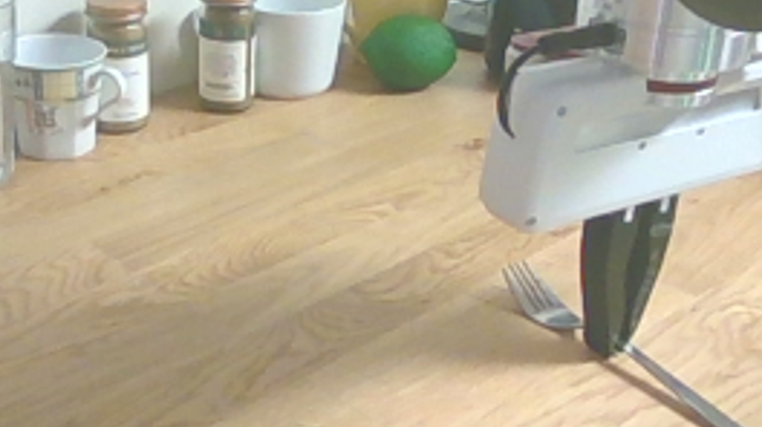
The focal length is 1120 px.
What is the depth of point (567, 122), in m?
0.54
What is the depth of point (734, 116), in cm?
60.4
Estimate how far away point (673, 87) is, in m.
0.55
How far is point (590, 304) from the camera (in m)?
0.64
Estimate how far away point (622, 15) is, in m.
0.54
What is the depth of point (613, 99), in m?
0.55
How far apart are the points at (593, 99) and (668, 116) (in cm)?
6.2
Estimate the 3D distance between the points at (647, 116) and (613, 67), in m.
0.04
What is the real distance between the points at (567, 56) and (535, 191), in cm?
6.7
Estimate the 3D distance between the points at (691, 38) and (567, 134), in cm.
7.3
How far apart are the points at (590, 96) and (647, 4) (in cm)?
5.1
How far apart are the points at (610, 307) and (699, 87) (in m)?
0.14
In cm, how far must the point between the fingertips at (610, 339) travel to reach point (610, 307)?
3.4
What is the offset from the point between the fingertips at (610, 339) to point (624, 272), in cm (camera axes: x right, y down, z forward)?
-0.1, -4.1, -3.3
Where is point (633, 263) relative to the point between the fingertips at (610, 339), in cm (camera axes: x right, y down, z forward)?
0.4, -4.5, -3.1
